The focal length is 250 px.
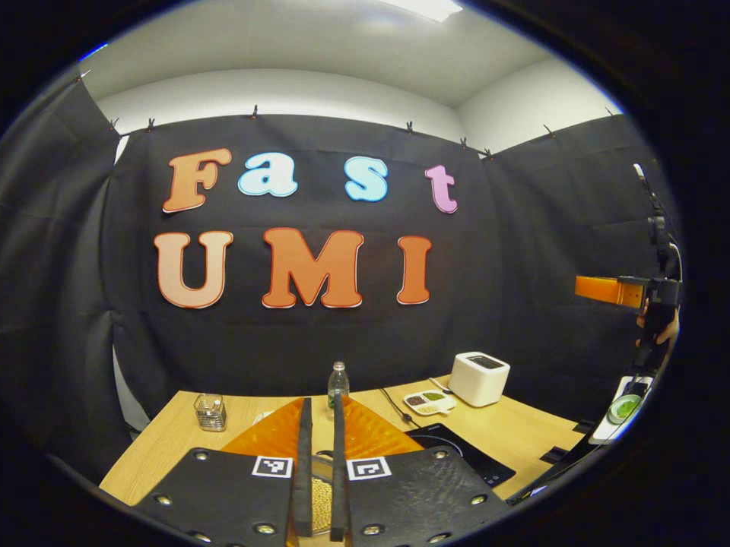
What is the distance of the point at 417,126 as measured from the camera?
1146 millimetres

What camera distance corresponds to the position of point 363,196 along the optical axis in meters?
0.88

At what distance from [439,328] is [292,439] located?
95.6 cm

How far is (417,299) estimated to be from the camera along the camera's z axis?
3.136 feet

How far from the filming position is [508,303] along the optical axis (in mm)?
986

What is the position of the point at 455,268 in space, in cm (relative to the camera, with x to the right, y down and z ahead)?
(38.4, -2.5, 98.1)

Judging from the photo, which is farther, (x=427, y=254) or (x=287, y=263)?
(x=427, y=254)

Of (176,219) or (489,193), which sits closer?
(176,219)

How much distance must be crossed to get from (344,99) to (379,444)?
1.58 m

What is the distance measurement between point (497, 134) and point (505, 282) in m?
0.96

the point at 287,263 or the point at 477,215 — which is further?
the point at 477,215

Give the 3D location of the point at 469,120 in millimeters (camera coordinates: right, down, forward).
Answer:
(750, -1119, 1182)

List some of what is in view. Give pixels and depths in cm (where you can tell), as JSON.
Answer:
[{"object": "water bottle", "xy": [337, 382]}, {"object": "wooden table", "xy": [176, 441], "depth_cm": 30.9}, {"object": "white toaster", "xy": [479, 377], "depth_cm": 61.1}]

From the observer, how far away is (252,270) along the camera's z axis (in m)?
0.75

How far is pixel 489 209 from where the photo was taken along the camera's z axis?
100.5cm

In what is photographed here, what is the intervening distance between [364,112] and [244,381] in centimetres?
160.7

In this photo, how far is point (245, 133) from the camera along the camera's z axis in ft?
2.30

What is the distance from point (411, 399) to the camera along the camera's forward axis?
69.5 centimetres
